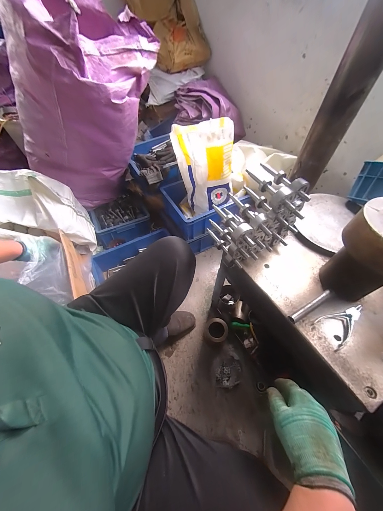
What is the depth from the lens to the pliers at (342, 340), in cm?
46.5
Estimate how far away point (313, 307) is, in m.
0.47
